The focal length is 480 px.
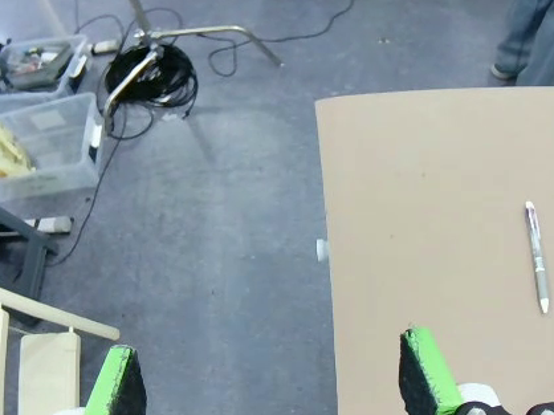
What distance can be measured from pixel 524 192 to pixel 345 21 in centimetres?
168.9

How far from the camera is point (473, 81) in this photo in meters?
1.794

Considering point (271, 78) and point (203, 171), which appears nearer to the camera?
point (203, 171)

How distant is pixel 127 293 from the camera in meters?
1.549

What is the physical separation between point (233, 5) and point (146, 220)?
118.7 centimetres

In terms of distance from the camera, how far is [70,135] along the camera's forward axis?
1.891 meters

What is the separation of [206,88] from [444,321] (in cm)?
165.1

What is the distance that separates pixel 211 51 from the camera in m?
2.064

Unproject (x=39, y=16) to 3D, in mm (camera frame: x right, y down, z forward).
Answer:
(-1417, -1165, 2490)

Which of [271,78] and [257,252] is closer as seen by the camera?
[257,252]

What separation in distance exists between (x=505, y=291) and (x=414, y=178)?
0.183 metres

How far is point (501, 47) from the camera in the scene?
1.641m

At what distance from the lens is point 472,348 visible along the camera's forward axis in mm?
487

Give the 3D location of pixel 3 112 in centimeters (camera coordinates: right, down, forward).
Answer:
(-125.7, -45.0, 193.8)

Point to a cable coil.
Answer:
(150,73)

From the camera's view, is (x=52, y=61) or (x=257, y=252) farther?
(x=52, y=61)

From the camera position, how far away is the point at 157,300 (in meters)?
1.527

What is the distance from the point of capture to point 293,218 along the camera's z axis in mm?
1610
